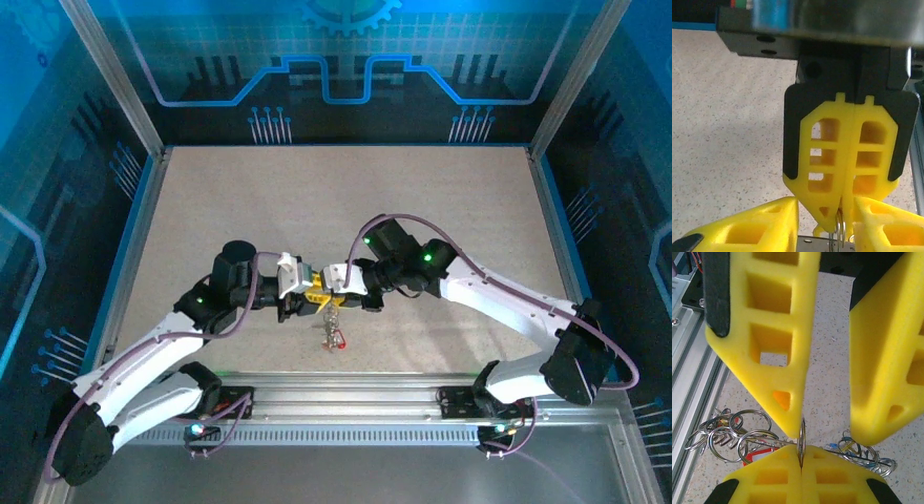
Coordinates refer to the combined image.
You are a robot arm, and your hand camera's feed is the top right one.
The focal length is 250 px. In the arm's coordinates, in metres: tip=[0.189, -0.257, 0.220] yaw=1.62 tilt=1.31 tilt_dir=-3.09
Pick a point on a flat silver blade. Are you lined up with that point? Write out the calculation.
Flat silver blade: at (809, 246)
Going straight down, the gripper lands at: (825, 232)
Error right in the picture ≈ -0.008 m
Error up in the picture ≈ 0.002 m
Picture right, in the arm's axes = (cos(yaw), sin(yaw)) = (cos(1.62), sin(1.62)) = (-0.049, 0.999)
Picture up, in the arm's axes = (-sin(yaw), cos(yaw)) = (-0.999, -0.049)
Move = error right × picture right + error up × picture up = -0.008 × (-0.049, 0.999) + 0.002 × (-0.999, -0.049) = (-0.002, -0.008) m
New position = tip + move = (0.189, -0.257) + (-0.002, -0.008) = (0.187, -0.265) m
Length of the move = √((-0.002)² + (-0.008)²) = 0.008 m
Lined up (within 0.02 m)? 0.008 < 0.02, so yes
